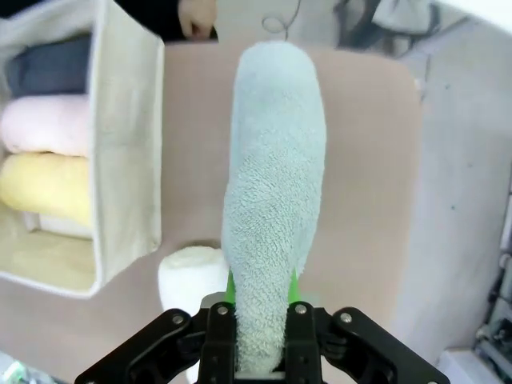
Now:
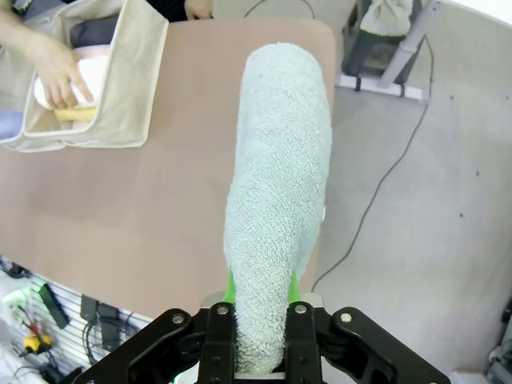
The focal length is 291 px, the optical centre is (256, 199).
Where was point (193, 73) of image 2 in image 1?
[219, 137]
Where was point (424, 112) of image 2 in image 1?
[421, 102]
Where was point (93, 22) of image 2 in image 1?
[40, 50]
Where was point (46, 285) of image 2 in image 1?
hidden
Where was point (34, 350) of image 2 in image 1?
out of view
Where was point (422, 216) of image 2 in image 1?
[416, 211]
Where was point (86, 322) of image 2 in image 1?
out of view
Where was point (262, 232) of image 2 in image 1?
moved
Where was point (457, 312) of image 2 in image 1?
[447, 298]
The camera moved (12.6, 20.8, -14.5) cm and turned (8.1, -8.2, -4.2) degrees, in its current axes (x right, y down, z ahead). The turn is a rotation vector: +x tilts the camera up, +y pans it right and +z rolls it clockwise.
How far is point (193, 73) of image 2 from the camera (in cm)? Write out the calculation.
Match in image 1: (219, 137)
Lens distortion: too large to triangulate
Estimated depth ≈ 49.7 cm
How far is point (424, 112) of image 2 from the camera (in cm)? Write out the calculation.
Match in image 1: (421, 102)
Lens distortion: too large to triangulate
Estimated depth ≈ 124.3 cm
